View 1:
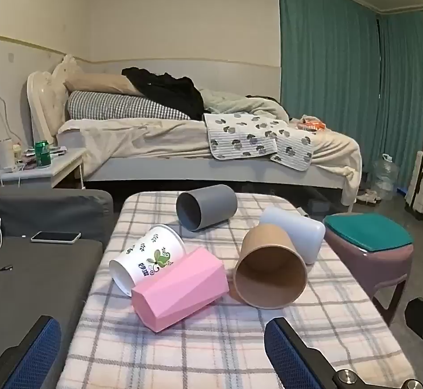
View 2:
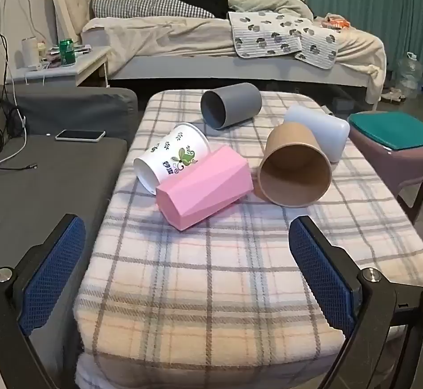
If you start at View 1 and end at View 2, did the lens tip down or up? down
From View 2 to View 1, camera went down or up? up
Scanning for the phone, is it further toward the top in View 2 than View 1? yes
